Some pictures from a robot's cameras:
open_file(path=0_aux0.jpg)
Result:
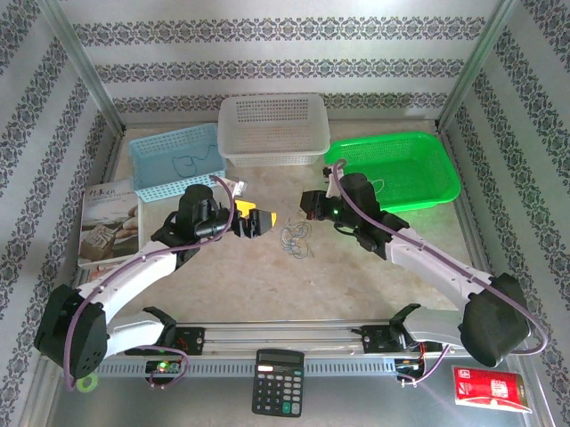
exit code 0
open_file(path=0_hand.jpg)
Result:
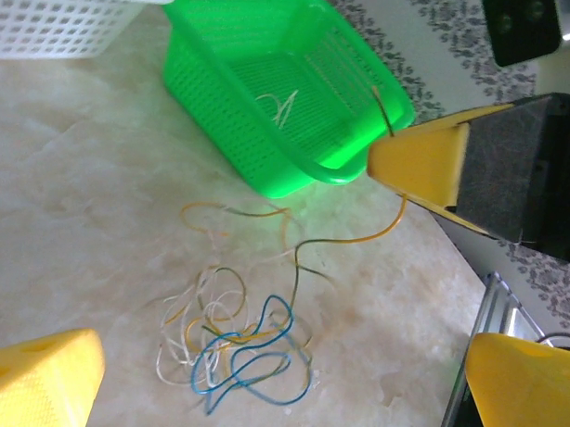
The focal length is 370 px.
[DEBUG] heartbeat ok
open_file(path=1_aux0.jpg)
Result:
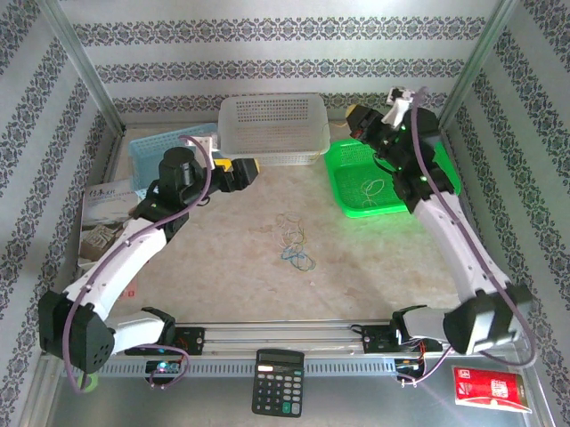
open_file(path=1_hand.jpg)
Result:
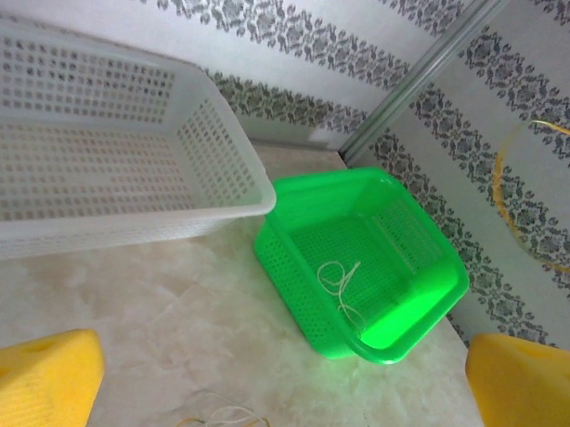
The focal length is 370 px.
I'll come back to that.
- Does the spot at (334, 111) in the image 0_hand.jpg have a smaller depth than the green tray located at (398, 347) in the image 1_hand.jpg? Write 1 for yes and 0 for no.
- 0
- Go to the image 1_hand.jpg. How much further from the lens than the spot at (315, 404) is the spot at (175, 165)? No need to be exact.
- Roughly 4 in.
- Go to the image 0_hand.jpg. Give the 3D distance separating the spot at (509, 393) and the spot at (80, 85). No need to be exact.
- Roughly 15 in.
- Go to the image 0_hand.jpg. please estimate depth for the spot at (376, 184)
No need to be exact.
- Roughly 23 in.
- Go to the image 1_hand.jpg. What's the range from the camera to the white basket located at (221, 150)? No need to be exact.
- Roughly 19 in.
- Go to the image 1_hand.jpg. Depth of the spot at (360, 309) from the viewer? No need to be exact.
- Roughly 22 in.
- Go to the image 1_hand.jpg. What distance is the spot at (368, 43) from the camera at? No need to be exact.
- Roughly 26 in.
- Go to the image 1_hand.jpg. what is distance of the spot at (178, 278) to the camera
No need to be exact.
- Roughly 17 in.
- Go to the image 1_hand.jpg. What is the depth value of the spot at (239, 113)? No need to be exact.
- Roughly 26 in.
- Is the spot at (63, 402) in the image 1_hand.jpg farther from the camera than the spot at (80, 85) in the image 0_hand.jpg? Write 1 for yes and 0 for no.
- 0
